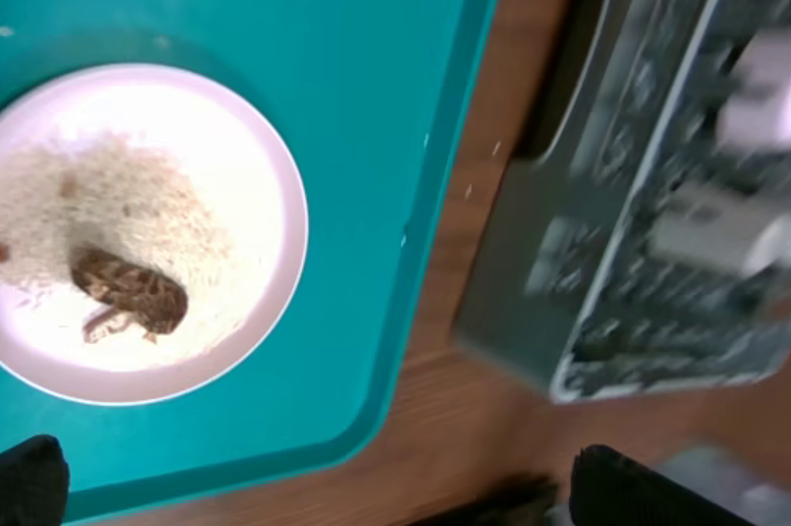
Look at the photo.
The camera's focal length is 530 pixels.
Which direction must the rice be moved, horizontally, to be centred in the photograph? right
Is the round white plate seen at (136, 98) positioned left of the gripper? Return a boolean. true
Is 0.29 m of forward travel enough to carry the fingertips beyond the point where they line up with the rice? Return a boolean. true
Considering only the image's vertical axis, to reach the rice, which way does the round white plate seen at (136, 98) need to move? down
